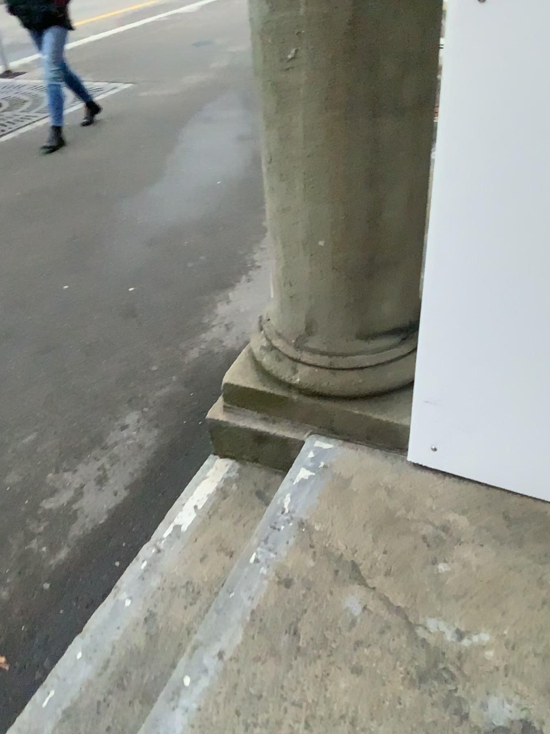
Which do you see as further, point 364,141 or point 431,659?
point 364,141

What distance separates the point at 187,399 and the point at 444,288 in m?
1.24

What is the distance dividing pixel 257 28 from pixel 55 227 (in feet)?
9.07

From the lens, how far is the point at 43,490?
6.69ft

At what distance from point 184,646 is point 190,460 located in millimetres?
676

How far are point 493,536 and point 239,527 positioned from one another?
667 mm

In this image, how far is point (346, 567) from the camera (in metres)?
1.47

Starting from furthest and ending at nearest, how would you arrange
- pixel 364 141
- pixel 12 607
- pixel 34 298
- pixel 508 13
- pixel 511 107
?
pixel 34 298 → pixel 12 607 → pixel 364 141 → pixel 511 107 → pixel 508 13

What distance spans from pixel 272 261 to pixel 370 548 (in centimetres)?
75

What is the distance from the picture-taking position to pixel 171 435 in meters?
2.19

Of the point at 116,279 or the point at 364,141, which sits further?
the point at 116,279

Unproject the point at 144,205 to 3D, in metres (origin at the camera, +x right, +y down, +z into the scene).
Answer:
(-0.80, -0.98, 3.93)

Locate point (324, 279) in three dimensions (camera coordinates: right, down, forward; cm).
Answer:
(12, -22, 160)

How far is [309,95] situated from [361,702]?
1208mm

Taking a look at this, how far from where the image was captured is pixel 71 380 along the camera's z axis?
252 cm

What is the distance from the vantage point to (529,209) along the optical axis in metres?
1.18

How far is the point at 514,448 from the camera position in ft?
4.95

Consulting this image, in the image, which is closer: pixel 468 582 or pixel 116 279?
pixel 468 582

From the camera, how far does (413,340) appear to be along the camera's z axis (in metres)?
1.70

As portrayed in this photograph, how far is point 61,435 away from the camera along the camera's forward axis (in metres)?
2.25

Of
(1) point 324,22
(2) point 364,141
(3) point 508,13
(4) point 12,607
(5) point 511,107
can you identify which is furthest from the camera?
(4) point 12,607

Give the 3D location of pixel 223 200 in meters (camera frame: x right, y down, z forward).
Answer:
(-0.31, -1.02, 3.92)

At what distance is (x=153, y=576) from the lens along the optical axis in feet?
5.51
